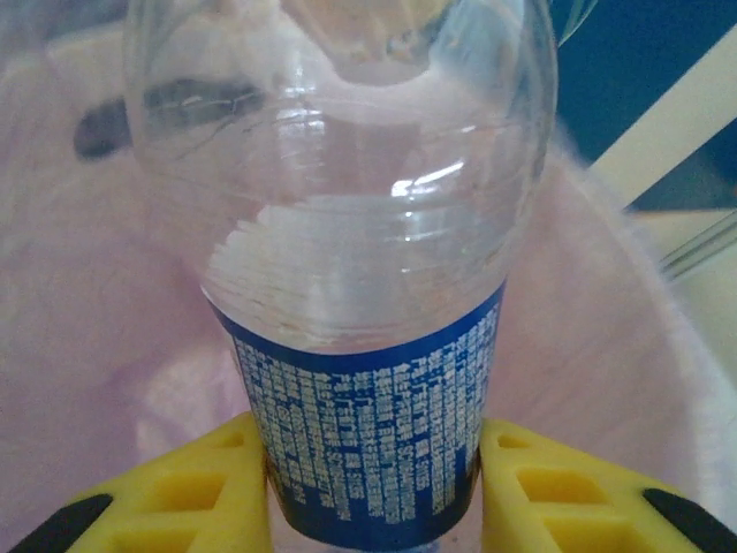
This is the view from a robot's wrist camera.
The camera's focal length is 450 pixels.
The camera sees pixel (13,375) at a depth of 295 mm.
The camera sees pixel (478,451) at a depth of 79 mm.
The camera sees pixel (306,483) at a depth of 71 mm.
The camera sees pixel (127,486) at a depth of 66 mm.
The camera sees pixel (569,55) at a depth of 288 mm.
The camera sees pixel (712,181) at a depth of 527 mm.
